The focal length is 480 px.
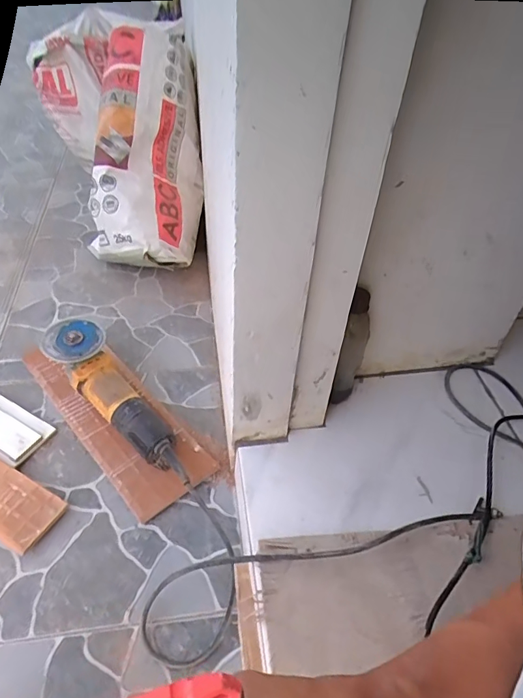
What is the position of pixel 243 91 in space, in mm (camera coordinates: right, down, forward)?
(-13, -182, 335)

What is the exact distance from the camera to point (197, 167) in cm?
103.5

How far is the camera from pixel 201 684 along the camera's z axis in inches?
8.85

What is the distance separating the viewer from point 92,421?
29.37 inches

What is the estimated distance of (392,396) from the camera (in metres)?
0.709

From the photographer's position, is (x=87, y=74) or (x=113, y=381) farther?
(x=87, y=74)

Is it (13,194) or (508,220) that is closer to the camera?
(508,220)

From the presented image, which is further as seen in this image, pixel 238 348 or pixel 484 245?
pixel 484 245

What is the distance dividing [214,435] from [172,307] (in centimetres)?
32.5

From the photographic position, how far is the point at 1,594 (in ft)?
1.889

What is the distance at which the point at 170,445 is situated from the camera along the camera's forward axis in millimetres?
677

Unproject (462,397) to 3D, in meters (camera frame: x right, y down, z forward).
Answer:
(0.309, 0.075, 0.730)

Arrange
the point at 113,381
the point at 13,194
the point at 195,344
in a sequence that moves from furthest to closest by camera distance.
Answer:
1. the point at 13,194
2. the point at 195,344
3. the point at 113,381

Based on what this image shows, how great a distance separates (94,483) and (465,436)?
1.747 feet

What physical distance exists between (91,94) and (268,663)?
3.787 feet

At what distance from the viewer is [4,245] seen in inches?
42.71

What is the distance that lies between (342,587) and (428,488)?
17.8 cm

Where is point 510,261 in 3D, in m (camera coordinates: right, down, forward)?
(0.333, -0.117, 0.636)

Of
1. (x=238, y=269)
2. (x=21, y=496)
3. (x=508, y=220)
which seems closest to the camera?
(x=238, y=269)

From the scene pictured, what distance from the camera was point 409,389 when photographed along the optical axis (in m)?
0.727

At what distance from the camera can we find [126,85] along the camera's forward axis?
0.914 metres

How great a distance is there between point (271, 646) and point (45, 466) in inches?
16.35

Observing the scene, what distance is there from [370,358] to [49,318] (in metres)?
0.617
